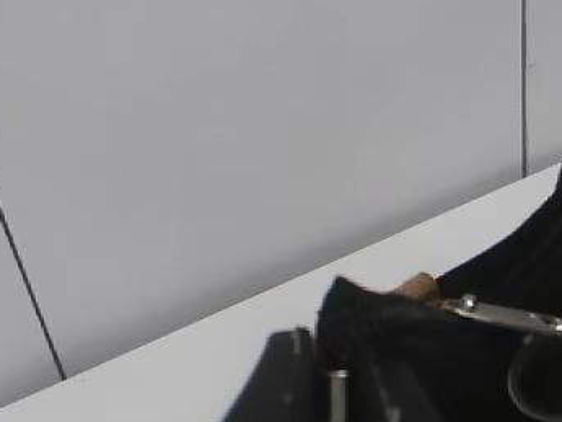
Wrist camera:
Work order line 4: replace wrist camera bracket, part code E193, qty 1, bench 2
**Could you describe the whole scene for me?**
A plain white surface runs diagonally across the view, with a smooth pale grey panelled backdrop behind it. In the lower right, dark gripper-like parts with some metal fittings fill the corner, and a small brown piece of something pokes out behind them.

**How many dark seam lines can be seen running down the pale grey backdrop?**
There are two dark seam lines.

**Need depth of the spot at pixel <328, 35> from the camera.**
~51.1 centimeters.

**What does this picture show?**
It shows a dark gripper with metal parts over a white surface, in front of a pale grey panelled backdrop.

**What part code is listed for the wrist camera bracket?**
Part code E193

